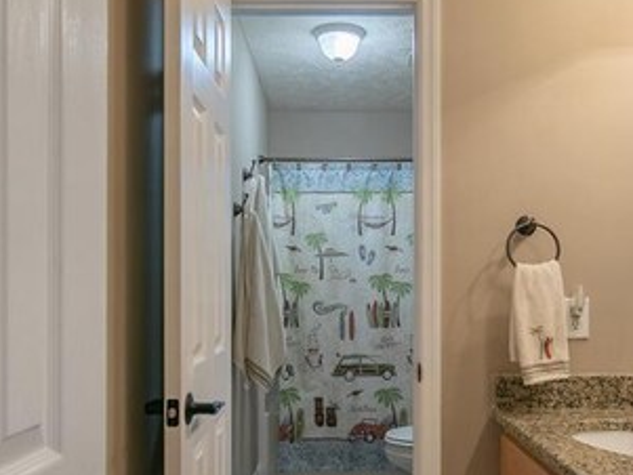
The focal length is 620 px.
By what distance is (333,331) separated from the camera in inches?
156

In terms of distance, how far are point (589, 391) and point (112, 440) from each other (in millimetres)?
1414

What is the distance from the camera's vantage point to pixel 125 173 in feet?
4.58

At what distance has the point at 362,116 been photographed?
422cm

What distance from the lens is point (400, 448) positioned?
3053 millimetres

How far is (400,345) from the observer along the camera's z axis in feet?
12.9

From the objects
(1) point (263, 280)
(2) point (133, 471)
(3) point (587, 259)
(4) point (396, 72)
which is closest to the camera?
(2) point (133, 471)

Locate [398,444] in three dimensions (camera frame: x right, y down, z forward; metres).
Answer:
(0.42, 1.06, 3.08)

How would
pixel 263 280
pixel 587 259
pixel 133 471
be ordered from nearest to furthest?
1. pixel 133 471
2. pixel 587 259
3. pixel 263 280

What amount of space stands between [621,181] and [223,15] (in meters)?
1.30

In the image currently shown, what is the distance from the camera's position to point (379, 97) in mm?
3987

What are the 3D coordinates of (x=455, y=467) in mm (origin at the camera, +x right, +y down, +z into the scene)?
(432, 718, 1863)

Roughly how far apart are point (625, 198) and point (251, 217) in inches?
65.6

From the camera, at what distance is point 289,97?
4.01m

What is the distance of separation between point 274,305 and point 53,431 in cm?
237

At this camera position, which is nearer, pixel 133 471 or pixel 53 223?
pixel 53 223

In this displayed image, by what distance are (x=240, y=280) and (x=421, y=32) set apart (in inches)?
56.7

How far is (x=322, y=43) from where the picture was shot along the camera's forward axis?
2975 mm

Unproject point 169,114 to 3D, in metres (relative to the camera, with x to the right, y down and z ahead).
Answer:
(-0.31, -0.25, 1.35)

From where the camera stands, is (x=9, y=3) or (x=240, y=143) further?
(x=240, y=143)

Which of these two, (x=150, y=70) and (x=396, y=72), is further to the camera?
(x=396, y=72)

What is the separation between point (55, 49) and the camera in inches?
26.2

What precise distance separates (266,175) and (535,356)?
242cm
